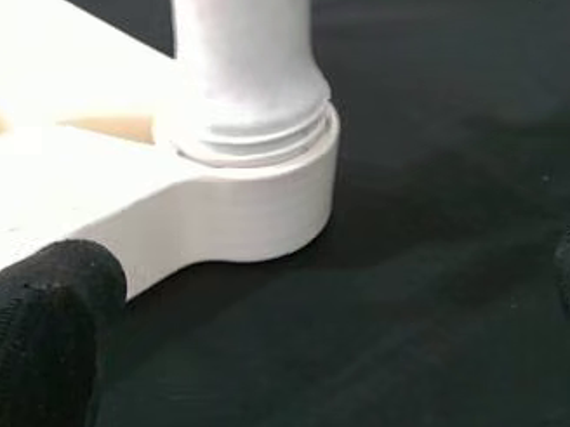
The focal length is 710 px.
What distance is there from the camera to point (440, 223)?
26.5 cm

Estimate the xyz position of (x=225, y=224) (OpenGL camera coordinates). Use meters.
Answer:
(-0.020, -0.003, -0.235)

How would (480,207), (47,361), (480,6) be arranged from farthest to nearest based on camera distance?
(480,6) → (480,207) → (47,361)

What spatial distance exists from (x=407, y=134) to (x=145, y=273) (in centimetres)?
13.7

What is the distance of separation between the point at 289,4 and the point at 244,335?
10.1cm

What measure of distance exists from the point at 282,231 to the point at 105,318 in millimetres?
151

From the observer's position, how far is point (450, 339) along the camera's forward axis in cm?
22.4

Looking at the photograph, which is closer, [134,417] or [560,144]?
[134,417]

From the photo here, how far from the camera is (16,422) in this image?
0.07m

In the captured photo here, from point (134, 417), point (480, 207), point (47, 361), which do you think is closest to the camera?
point (47, 361)

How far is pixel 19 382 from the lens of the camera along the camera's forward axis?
0.07m

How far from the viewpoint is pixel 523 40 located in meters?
0.38

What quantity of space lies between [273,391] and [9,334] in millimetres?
144

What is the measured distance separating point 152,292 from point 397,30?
0.743ft

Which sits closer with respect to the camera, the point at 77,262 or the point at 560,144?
the point at 77,262

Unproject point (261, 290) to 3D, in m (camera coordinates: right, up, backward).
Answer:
(-0.008, -0.025, -0.238)

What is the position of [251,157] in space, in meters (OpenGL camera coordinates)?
(-0.011, 0.018, -0.223)

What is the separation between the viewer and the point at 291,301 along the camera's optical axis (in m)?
0.23

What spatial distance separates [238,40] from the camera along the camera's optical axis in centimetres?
20.2

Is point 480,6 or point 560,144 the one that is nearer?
point 560,144

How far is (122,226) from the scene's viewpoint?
217 mm

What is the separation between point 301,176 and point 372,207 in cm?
5.1

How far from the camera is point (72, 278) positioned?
8.6 centimetres
